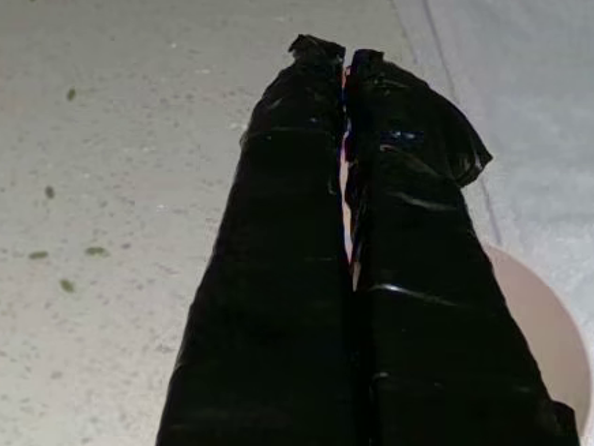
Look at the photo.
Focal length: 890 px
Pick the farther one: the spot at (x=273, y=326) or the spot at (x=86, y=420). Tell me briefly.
It's the spot at (x=86, y=420).
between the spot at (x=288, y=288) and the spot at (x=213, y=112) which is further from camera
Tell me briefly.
It would be the spot at (x=213, y=112).
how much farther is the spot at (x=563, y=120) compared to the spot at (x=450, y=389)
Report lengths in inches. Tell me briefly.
By about 14.2 in.
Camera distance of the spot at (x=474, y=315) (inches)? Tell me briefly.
Looks like 3.5 in.
